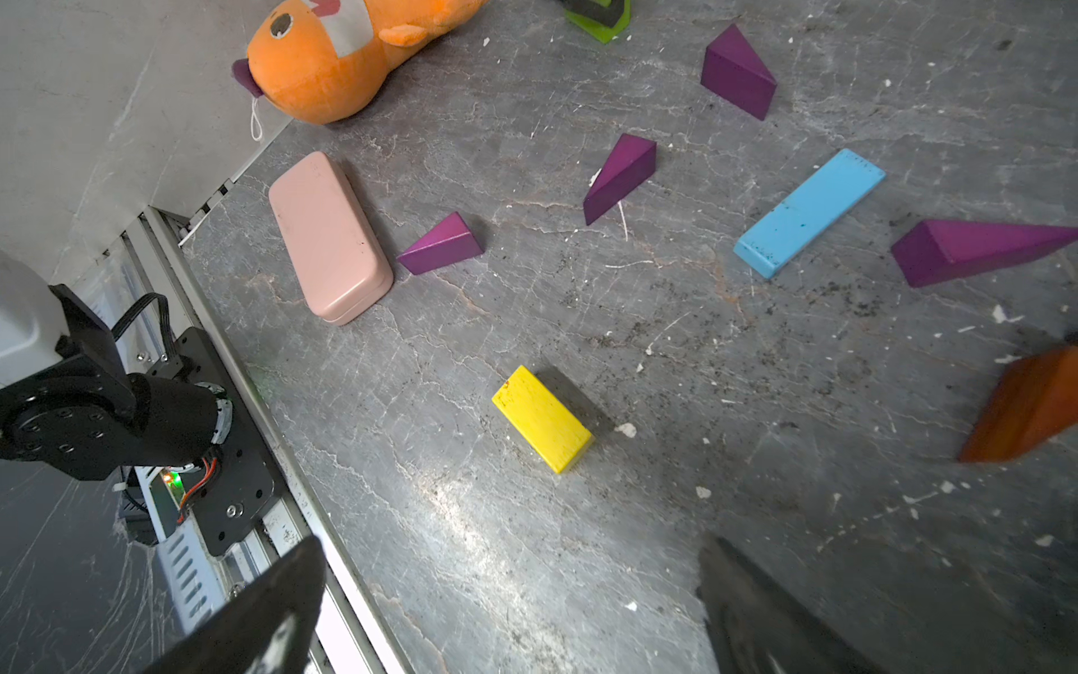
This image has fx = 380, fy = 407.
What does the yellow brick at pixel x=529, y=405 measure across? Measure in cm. Probably around 2.8 centimeters.
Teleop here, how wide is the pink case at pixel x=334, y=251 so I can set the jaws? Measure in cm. 7.3 centimeters, roughly.
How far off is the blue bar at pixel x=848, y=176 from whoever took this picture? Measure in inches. Close to 9.2 inches.
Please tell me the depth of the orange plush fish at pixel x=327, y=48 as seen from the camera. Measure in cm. Estimated at 32.9 centimeters.
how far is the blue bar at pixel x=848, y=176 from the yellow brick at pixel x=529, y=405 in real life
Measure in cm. Just about 23.8 centimeters.
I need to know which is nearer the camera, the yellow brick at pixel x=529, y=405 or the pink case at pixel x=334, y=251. Looks like the yellow brick.
